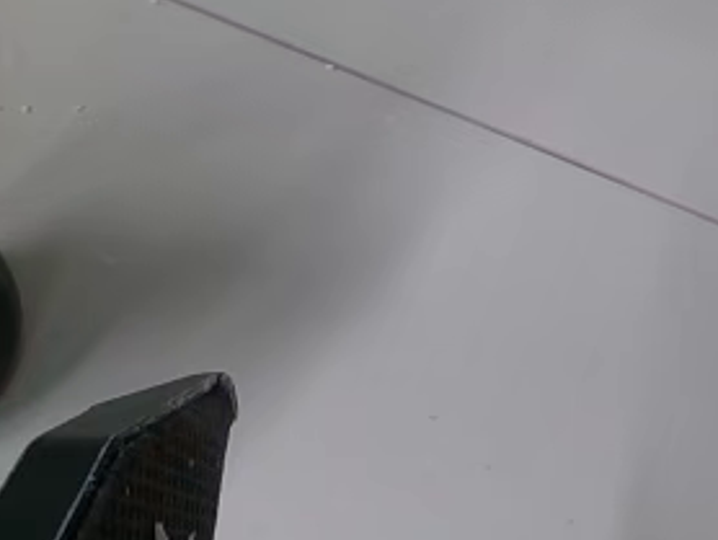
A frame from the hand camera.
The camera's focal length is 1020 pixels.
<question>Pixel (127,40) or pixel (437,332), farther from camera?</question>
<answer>pixel (127,40)</answer>
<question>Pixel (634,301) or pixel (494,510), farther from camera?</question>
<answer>pixel (634,301)</answer>
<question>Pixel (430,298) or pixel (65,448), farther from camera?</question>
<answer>pixel (430,298)</answer>
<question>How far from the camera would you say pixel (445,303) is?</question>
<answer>approx. 267 millimetres</answer>
